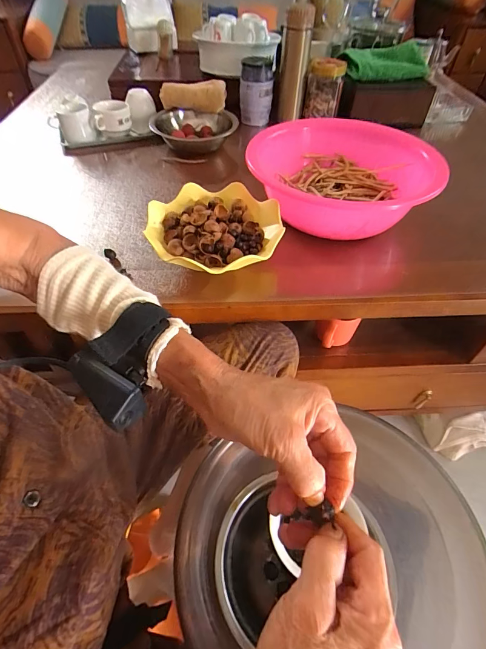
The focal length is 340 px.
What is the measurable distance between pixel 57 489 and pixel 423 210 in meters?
0.68

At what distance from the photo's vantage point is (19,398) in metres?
0.31

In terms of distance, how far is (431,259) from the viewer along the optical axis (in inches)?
21.98

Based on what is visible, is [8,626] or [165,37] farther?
[165,37]

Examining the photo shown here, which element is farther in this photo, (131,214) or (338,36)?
(338,36)

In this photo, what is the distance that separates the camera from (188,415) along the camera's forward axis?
17.78 inches

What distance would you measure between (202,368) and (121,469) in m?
0.24

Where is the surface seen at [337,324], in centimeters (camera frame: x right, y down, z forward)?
(16.8, 0.1, 61.1)

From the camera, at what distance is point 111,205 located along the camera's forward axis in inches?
25.03

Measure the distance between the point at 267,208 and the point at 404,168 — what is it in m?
0.27

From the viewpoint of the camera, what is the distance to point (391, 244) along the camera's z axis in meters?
0.56

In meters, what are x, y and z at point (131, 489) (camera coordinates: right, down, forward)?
(-0.128, 0.189, 0.395)

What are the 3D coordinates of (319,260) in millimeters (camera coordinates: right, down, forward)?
(120, -100, 535)

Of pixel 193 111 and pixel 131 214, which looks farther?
pixel 193 111

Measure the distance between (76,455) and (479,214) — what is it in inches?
29.40

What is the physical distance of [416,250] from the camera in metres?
0.56

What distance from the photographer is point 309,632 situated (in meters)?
0.17

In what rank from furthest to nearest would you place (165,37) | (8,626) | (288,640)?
1. (165,37)
2. (8,626)
3. (288,640)

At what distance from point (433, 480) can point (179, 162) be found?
0.73 metres

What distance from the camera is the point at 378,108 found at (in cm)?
90.9

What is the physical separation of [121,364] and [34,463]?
0.11m

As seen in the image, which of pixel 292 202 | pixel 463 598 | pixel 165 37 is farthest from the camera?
pixel 165 37

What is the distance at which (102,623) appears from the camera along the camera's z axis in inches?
11.45
